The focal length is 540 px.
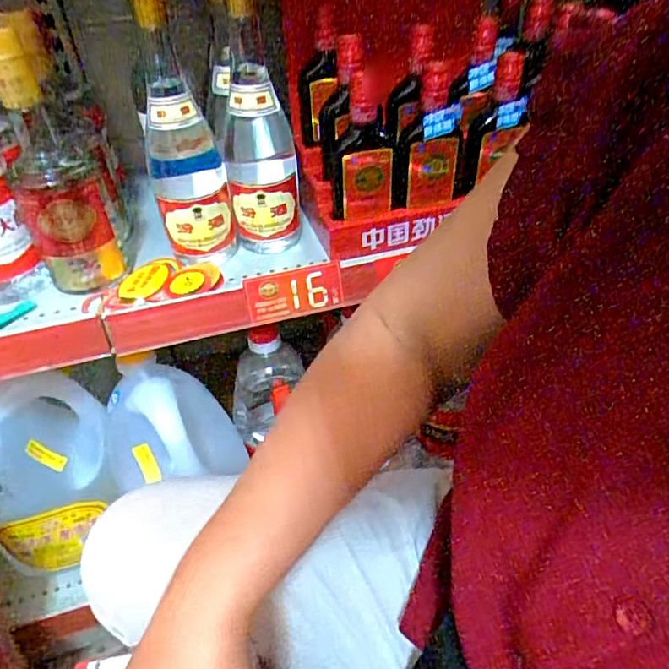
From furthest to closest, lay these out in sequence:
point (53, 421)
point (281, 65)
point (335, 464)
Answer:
point (53, 421) > point (281, 65) > point (335, 464)

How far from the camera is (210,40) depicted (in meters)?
0.546

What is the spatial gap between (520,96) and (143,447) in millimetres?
537

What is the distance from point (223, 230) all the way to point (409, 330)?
0.287 m

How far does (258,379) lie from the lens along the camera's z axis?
71.0 centimetres

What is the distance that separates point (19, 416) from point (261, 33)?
1.661ft

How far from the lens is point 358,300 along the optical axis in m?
0.574

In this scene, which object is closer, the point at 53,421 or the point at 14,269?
the point at 14,269

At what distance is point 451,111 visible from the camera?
1.732ft

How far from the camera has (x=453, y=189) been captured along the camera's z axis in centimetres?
57.5

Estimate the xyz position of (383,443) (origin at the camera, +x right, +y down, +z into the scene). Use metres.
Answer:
(0.032, 0.072, 0.350)

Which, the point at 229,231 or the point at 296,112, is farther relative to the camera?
the point at 296,112

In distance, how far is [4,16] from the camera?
0.491 metres

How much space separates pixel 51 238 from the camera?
51.9 cm

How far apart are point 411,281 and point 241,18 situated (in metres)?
0.362

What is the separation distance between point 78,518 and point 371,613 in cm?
42.0

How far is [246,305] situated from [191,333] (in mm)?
61

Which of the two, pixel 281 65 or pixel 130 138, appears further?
pixel 130 138

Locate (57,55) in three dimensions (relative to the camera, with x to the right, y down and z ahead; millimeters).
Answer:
(-299, -302, 579)

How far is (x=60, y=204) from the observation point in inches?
19.33

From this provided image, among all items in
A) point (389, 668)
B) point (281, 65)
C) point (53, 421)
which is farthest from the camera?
point (53, 421)

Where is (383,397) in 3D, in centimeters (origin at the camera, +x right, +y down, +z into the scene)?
(3.3, 4.2, 35.6)

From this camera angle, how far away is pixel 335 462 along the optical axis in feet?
1.109
